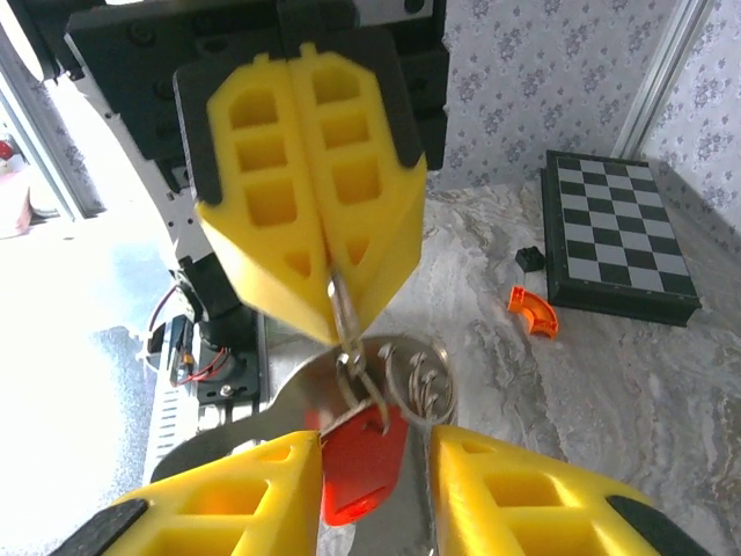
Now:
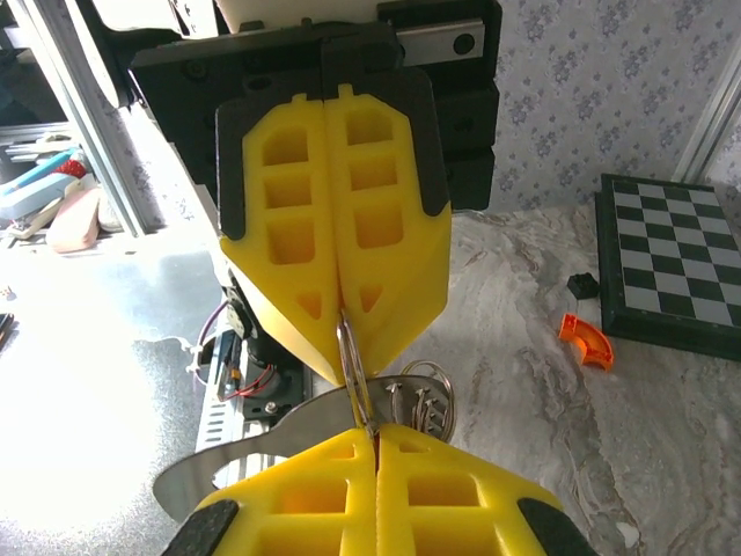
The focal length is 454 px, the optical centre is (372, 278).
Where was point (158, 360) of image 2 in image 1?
[104, 349]
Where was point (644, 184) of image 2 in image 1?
[585, 160]
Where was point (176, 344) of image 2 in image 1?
[123, 332]
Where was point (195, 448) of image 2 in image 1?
[148, 436]
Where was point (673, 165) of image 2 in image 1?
[612, 141]
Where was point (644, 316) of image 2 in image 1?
[586, 286]
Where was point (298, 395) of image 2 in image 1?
[253, 377]
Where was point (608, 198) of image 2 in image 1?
[553, 174]
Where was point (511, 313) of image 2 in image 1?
[462, 287]
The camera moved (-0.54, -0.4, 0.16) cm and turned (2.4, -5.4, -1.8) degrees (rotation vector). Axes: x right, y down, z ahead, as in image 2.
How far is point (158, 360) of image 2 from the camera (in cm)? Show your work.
Same point in image 1: (104, 349)
Lens distortion: small
Without the rotation = (104, 349) rotated by (-2.4, 5.4, 1.8) degrees = (155, 357)
Shift in x = 155 - 158 = -3 px, too small to triangulate
Depth by eye ≈ 58.9 cm
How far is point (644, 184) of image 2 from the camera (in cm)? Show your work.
Same point in image 1: (585, 160)
Lens distortion: small
Without the rotation = (585, 160) rotated by (-2.4, 5.4, 1.8) degrees = (641, 182)
Shift in x = 641 - 644 = -3 px, too small to triangulate
Depth by eye ≈ 78.2 cm
